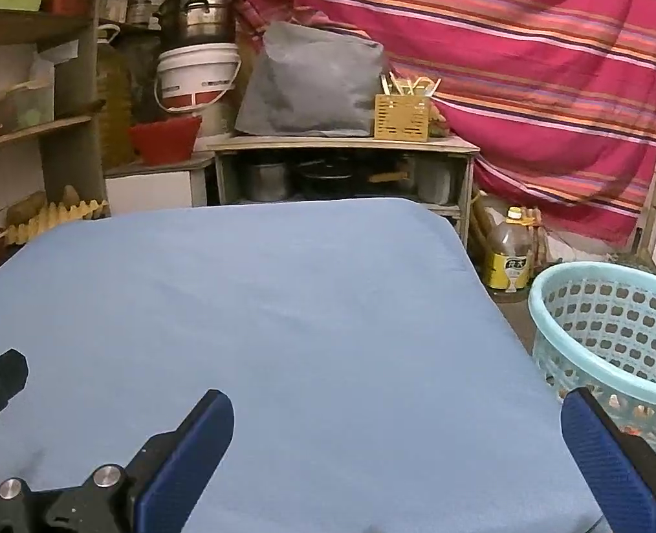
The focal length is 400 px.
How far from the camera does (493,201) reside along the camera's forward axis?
142.2 cm

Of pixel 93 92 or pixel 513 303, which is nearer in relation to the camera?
pixel 93 92

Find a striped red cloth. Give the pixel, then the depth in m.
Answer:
[490,32], 1.196 m

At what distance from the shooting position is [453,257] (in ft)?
1.522

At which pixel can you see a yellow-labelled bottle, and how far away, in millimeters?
(513, 259), 1277 millimeters

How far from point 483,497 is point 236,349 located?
21.7 centimetres

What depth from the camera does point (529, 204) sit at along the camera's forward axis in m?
1.444

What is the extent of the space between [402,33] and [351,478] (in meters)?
1.444

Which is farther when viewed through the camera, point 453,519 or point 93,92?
point 93,92

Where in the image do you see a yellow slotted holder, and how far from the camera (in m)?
[403, 114], 1.050 m

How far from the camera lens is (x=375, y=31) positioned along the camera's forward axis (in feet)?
4.178

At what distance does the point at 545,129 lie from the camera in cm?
131.3

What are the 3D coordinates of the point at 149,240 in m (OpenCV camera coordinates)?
(-0.270, -0.040, 0.557)

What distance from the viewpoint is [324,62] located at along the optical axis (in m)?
1.073

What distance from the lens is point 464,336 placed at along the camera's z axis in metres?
0.318

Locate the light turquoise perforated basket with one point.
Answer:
(645, 349)

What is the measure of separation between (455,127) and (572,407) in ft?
4.721

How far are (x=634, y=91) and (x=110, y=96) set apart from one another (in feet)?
6.429

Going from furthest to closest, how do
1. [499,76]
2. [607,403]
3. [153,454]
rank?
1. [499,76]
2. [607,403]
3. [153,454]

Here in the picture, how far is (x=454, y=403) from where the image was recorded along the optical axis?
0.249 metres

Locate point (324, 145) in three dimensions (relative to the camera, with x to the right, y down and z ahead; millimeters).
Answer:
(-16, -334, 1070)
